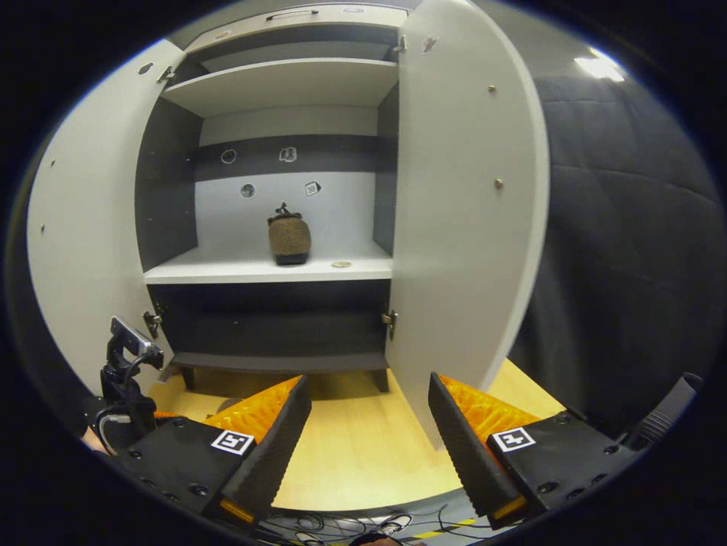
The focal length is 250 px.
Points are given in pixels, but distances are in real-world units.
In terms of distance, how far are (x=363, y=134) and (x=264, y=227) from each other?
1.253ft

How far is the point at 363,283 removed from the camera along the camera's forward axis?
654 millimetres

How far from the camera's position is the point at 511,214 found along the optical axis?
0.134 metres

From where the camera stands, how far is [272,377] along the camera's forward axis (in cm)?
49.9

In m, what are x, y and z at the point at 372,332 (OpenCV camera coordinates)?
(0.021, 0.151, 0.524)

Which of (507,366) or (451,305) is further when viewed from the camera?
(507,366)

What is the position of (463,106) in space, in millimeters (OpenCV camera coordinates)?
(88, -170, 151)

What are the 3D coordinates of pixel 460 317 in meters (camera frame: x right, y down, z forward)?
(0.088, 0.045, 0.202)

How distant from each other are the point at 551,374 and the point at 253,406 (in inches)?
43.73

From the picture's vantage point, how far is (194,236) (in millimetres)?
527

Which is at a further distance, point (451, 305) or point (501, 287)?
point (451, 305)

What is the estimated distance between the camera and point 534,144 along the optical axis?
98mm

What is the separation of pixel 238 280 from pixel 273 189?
0.343 metres

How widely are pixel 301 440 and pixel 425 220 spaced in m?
0.460

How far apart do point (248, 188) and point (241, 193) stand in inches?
0.89

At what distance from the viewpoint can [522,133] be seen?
4.09 inches

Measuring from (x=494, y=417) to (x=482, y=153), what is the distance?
197 millimetres

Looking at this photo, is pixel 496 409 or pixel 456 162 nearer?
pixel 496 409

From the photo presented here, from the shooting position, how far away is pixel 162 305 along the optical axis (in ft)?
1.151

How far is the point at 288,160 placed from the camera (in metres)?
0.534

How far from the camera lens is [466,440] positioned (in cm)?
6.8

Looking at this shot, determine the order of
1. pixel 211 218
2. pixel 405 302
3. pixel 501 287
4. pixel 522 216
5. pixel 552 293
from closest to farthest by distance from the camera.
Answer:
pixel 522 216 → pixel 501 287 → pixel 405 302 → pixel 211 218 → pixel 552 293

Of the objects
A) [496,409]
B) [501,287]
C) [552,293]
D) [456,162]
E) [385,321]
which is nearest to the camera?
[496,409]
